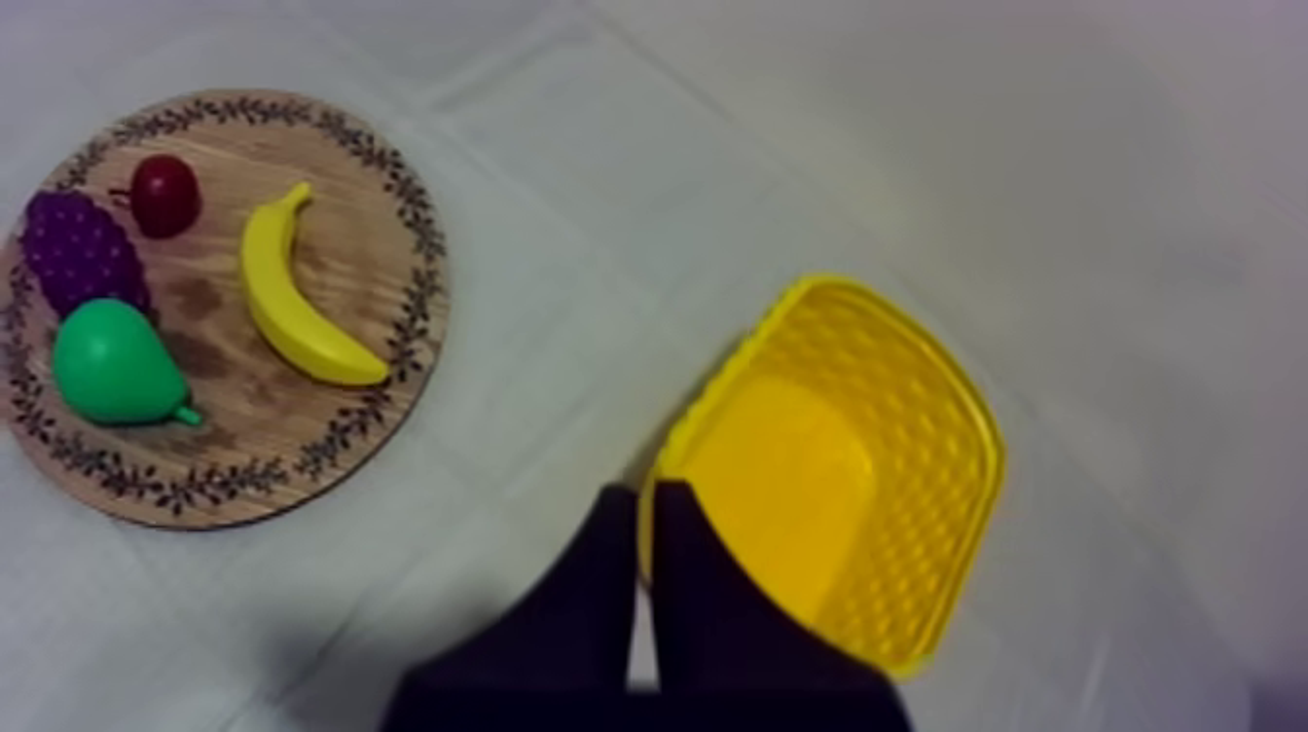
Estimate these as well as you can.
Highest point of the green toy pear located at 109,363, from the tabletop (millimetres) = 59
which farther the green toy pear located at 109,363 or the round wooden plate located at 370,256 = round wooden plate
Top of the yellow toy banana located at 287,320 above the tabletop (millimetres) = 36
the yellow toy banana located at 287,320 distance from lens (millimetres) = 368
